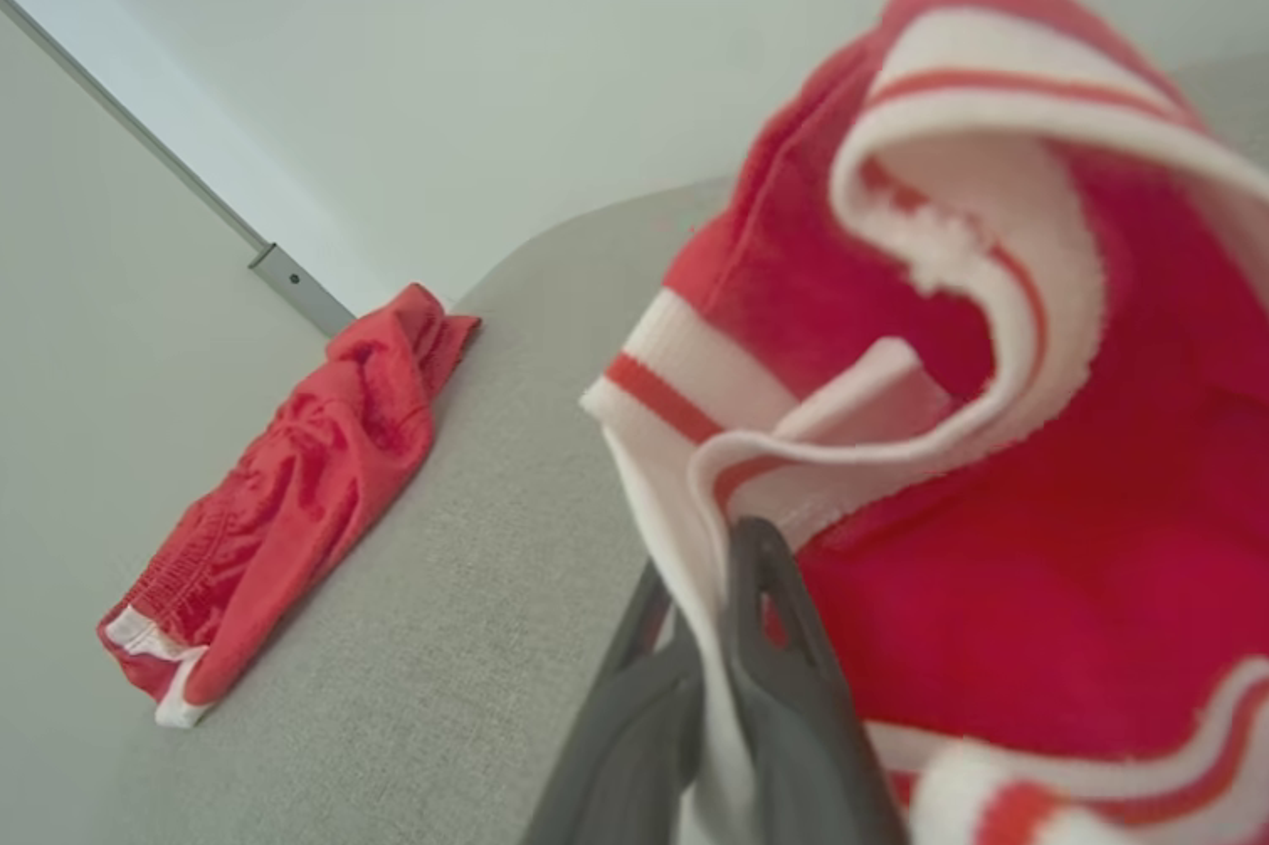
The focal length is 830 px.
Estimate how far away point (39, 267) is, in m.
0.834
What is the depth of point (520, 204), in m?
0.794
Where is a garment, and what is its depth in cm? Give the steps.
Location: (266, 533)
Edge pixels: (136, 686), (452, 315)
Size in the image = √((452 − 136)² + (686 − 315)²) = 487 px
Actual size ≈ 25.4 cm
Depth = focal length × actual size / size in the image = 830 × 25.4 / 487 = 43.3 cm
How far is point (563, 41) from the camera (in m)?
0.621
